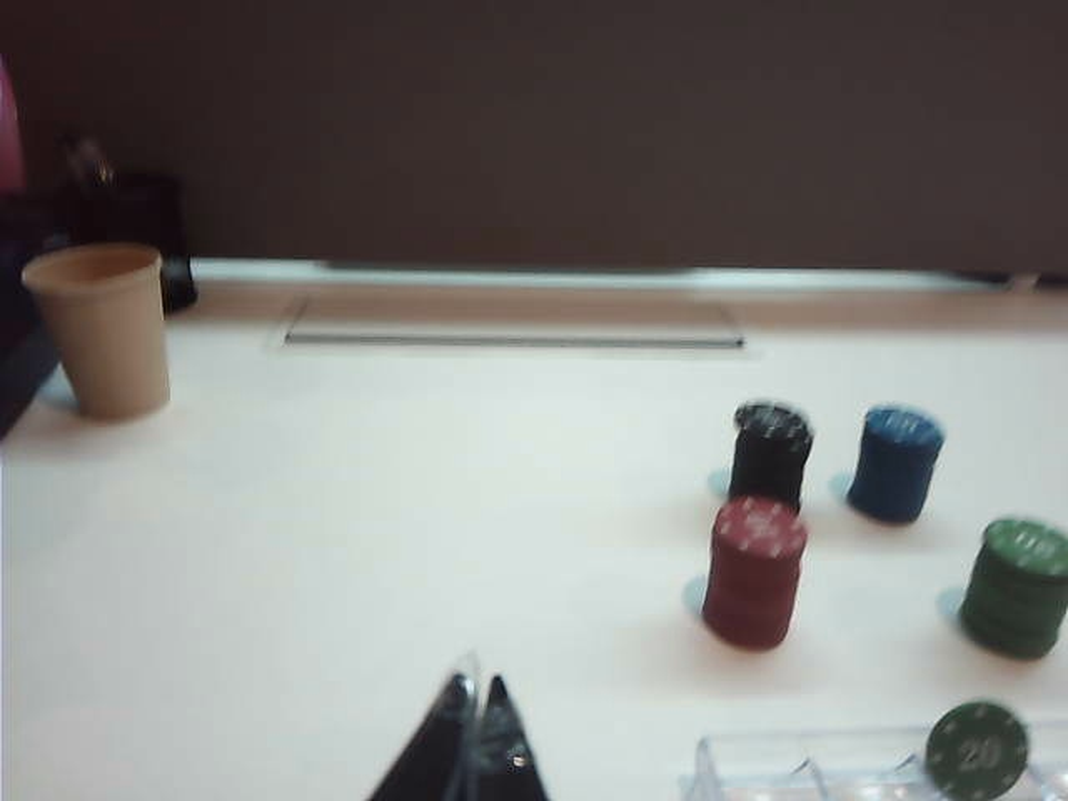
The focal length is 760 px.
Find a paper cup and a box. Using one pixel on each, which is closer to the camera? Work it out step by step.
Paper cup: pixel (105, 327), depth ≈ 45.4 cm
Box: pixel (801, 773), depth ≈ 28.5 cm
Compare the depths: 28.5 < 45.4
Closer: box
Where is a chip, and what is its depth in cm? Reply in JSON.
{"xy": [977, 753], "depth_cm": 27.1}
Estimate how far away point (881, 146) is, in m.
0.671
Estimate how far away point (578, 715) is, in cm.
30.4
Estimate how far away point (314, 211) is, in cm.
67.1
